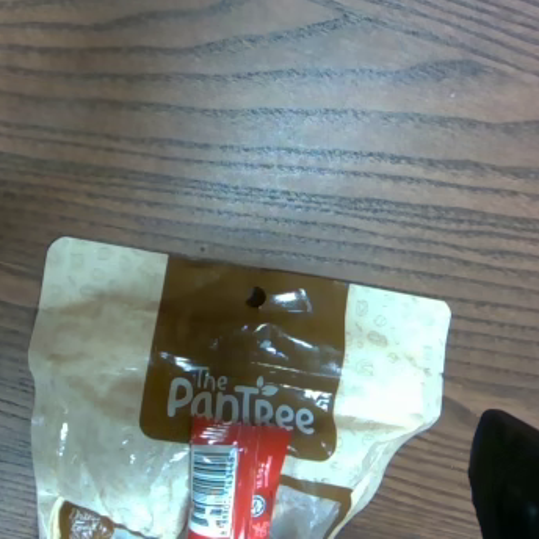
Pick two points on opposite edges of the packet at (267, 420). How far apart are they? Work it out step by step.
Real span ≈ 14.3 cm
Opposite edges: (34, 384), (404, 441)
Span in pixels = √((404 − 34)² + (441 − 384)²) = 374 px
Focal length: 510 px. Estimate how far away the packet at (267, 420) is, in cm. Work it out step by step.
Depth = focal length × real span ÷ span in pixels = 510 × 14.3 ÷ 374 = 19.5 cm
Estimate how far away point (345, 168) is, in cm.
18.9
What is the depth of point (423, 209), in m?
0.19
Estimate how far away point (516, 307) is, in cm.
20.4
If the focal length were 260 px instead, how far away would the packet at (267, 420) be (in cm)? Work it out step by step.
Depth = focal length × real span ÷ span in pixels = 260 × 14.3 ÷ 374 = 9.9 cm
